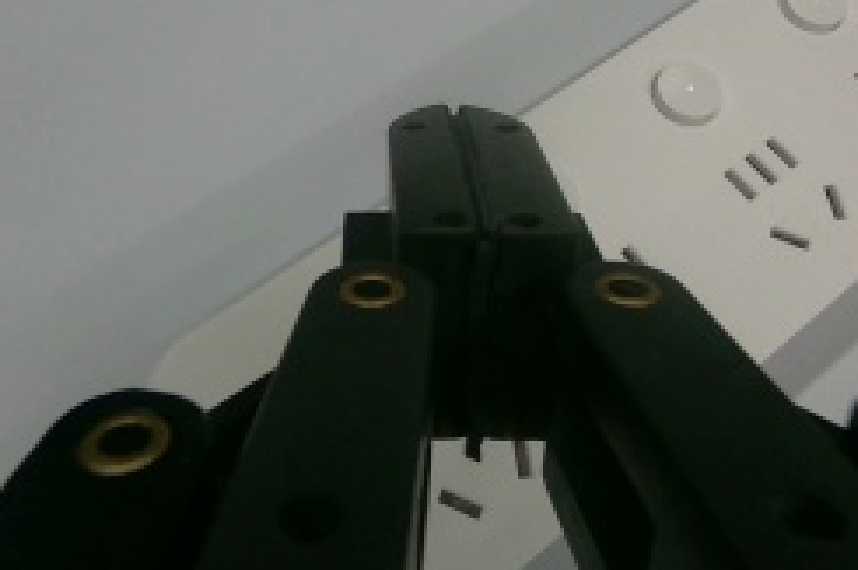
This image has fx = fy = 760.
> Within the frame, could more equal-width items be lined up side by side to the left of the round button seen at (684, 85) than to its right?
Yes.
> Sweeping your eyes across from the right edge, would the power strip be seen after or before the midpoint?
Before.
